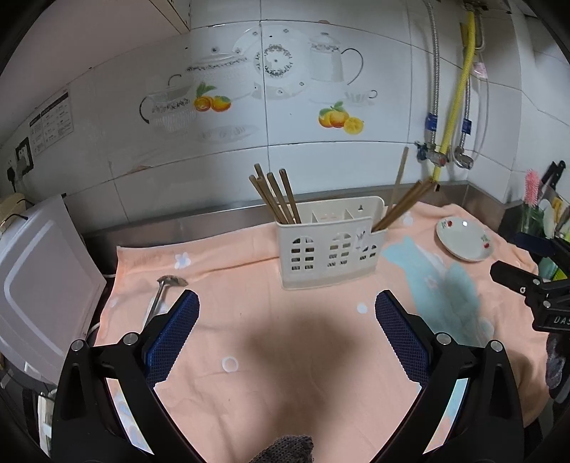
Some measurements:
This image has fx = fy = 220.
What's the camera depth reading for the surface at column 312, row 399? No need to be exact. Spell it out.
Answer: Two hundred twenty-seven millimetres
For this image, determine the depth of the surface at column 177, row 58. No need to be exact. Spell it out.
Answer: Two hundred fifty-six millimetres
Could you check if the surface at column 240, row 142 is closer to the camera than 200 millimetres? Answer yes or no.
Answer: No
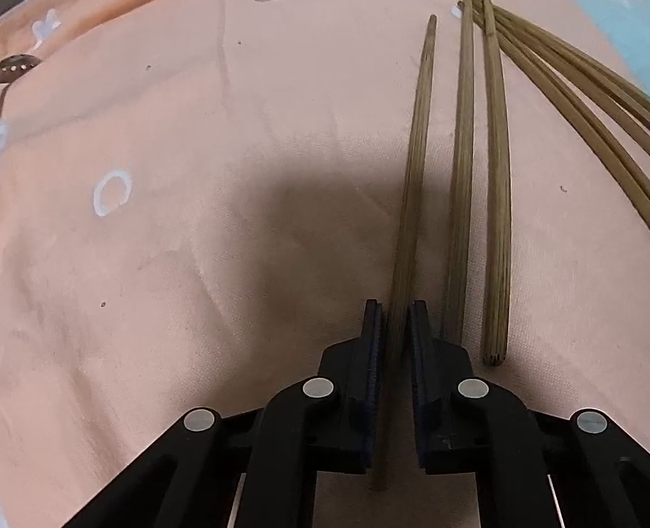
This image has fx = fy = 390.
What's the camera depth reading for the surface at column 413, row 157? No need to be exact. Spell it out.
Answer: One hundred fifty-three millimetres
For this image, determine the depth of the surface at column 182, row 440. No need to be exact. Spell it out.
Answer: Sixty-seven millimetres
Could you check if the surface at column 371, row 229 is closer to the camera than 300 millimetres? Answer yes or no.
Answer: Yes
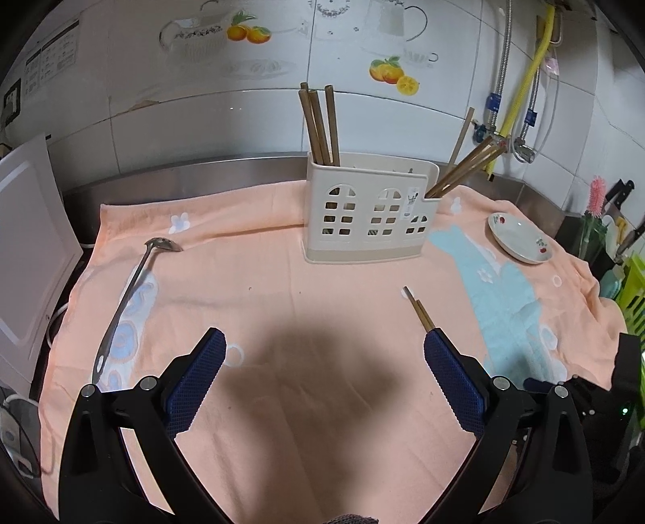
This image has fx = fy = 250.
What's the camera depth reading for the surface at column 269, row 69? No need to be exact. Spell it out.
Answer: Two hundred eighty-two millimetres
For this image, determine the depth of the surface at column 275, row 463. No need to be exact. Spell it out.
Answer: One hundred fifty-five millimetres
Could you check if the surface at column 290, row 369 is closer to the camera than 100 millimetres? Answer yes or no.
Answer: No
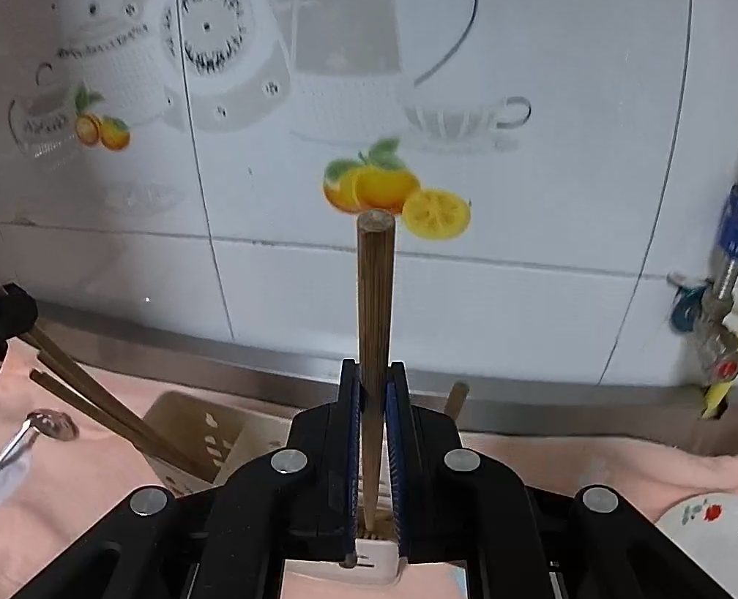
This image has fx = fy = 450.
What's the camera depth reading for the surface at column 132, row 36? No need to be exact. Spell it out.
Answer: Two hundred fifty-four millimetres
For this image, determine the depth of the surface at column 222, row 502. No need to be exact. Spell it out.
Answer: Sixty-five millimetres
Could you check if the surface at column 355, row 573 is closer to the camera than 200 millimetres? Answer yes or no.
Answer: No
